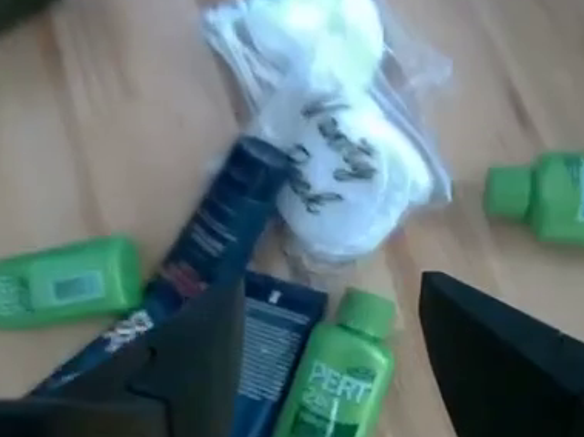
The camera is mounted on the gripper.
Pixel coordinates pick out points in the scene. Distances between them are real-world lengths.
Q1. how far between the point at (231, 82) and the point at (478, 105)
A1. 12 centimeters.

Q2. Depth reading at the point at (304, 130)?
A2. 22 centimeters.

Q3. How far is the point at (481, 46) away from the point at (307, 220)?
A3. 12 centimeters.

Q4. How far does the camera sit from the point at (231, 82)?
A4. 26 centimeters.

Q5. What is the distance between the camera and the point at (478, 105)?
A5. 23 centimeters.

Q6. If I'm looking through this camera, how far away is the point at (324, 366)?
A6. 20 centimeters.

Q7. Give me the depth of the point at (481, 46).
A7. 24 centimeters.

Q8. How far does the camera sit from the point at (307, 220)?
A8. 22 centimeters.

